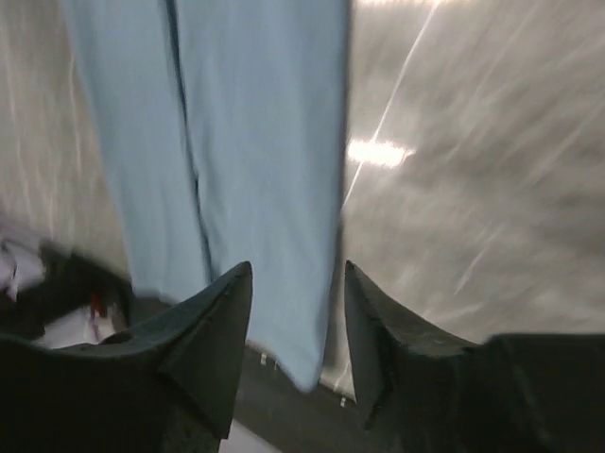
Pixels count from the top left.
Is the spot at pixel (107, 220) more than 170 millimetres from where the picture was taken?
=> Yes.
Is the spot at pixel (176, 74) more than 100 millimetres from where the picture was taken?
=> Yes.
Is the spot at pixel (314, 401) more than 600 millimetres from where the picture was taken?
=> No.
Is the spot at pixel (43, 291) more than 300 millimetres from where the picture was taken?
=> Yes.
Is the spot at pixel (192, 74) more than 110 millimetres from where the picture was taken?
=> Yes.
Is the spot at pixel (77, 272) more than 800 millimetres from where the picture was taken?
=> No.
